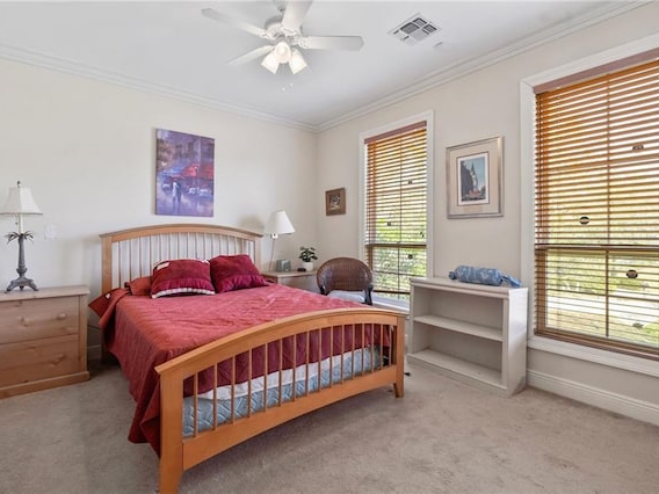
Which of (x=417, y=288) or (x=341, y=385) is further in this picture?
(x=417, y=288)

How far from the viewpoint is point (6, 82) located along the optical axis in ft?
9.72

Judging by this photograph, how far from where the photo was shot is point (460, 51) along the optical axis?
2961 mm

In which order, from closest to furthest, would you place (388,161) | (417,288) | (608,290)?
(608,290) → (417,288) → (388,161)

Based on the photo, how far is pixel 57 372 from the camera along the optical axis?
2.73 metres

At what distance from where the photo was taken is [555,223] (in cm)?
268

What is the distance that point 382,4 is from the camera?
7.76 ft

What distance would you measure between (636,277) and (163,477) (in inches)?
117

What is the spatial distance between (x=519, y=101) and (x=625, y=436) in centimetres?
244

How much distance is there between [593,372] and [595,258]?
0.81 meters

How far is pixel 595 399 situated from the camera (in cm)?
242

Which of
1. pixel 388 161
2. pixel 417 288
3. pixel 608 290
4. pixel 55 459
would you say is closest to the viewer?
pixel 55 459

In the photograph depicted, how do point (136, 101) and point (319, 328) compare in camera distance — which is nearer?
point (319, 328)

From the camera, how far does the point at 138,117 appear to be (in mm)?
3577

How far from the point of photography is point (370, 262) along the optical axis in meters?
4.24

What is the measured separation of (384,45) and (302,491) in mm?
3122

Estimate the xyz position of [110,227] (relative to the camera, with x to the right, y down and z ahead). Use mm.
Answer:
(-2170, -189, 3449)

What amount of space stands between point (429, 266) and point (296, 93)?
235 cm

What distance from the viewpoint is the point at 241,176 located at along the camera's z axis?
4.31m

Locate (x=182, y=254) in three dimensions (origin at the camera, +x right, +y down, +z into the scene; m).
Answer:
(-1.62, 0.08, 3.83)

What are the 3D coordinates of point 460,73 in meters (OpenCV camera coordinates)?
(1.21, -1.60, 3.20)

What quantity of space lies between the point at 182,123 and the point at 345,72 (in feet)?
6.15

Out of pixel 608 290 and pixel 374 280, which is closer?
pixel 608 290
